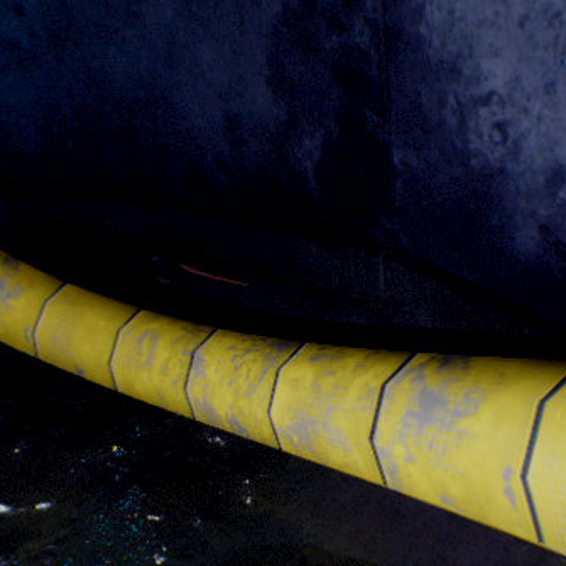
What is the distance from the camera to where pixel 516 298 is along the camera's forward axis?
1.85 meters

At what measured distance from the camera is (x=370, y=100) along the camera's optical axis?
90.6 inches

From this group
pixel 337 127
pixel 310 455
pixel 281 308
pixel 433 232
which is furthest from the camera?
pixel 281 308

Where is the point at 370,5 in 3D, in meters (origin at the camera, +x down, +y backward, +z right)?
(-0.98, -2.15, 0.32)

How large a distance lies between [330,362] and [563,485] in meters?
0.84

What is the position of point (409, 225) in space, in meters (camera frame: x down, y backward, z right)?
(-0.22, -2.33, 0.53)

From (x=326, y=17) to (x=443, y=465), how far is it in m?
1.85

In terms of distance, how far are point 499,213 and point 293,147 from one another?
1.23 m

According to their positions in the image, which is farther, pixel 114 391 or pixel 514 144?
pixel 114 391

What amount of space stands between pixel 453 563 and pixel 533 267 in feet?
3.11

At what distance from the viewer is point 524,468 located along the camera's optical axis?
0.99 m

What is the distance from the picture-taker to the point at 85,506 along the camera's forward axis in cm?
199

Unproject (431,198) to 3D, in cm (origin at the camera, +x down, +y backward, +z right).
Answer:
(-30, -214, 57)

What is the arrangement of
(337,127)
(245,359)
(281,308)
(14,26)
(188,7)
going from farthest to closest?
(14,26) > (188,7) > (281,308) > (337,127) > (245,359)

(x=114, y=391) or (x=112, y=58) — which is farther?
(x=112, y=58)

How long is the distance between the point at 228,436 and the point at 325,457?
2.06 feet

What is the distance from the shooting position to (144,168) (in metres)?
3.95

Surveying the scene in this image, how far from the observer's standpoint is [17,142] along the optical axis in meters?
4.83

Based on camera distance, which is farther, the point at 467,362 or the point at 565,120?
the point at 565,120

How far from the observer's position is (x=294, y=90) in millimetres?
2625

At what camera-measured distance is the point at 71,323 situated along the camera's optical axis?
2406mm

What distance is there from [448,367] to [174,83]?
2665 mm

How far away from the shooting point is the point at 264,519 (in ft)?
6.03
